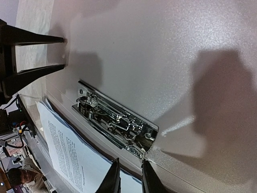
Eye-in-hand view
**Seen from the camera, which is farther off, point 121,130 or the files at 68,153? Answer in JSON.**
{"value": "files at 68,153"}

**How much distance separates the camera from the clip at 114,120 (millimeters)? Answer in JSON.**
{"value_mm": 124}

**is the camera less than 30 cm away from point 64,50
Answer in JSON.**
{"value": true}

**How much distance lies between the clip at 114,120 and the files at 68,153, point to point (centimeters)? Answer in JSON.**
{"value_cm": 15.3}

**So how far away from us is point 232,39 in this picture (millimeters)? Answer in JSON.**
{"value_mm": 59}

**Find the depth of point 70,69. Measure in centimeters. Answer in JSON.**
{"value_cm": 15.4}

